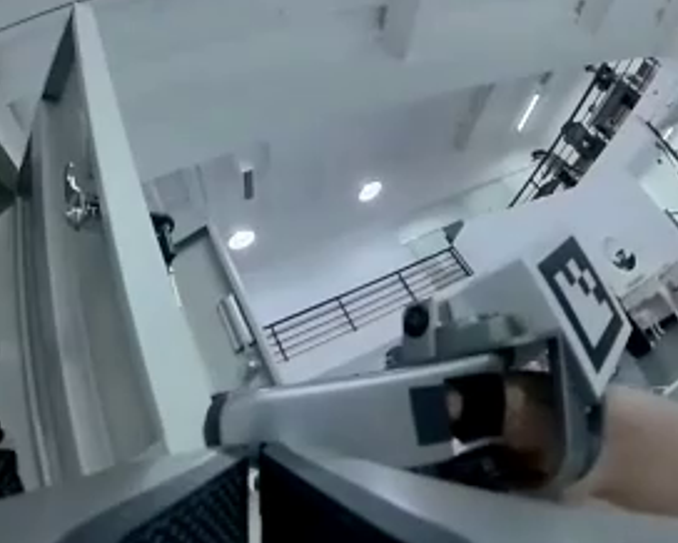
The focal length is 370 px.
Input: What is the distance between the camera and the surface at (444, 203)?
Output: The range from the camera to the surface at (444, 203) is 788 cm.
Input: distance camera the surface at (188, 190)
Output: The camera depth at the surface at (188, 190) is 464 cm.
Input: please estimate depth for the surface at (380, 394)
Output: The surface at (380, 394) appears at a camera distance of 12 cm.
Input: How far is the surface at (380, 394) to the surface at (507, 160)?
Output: The distance of the surface at (380, 394) from the surface at (507, 160) is about 838 cm.
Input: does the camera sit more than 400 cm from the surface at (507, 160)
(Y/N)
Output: Y
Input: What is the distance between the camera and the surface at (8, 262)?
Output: The surface at (8, 262) appears at a camera distance of 33 cm.
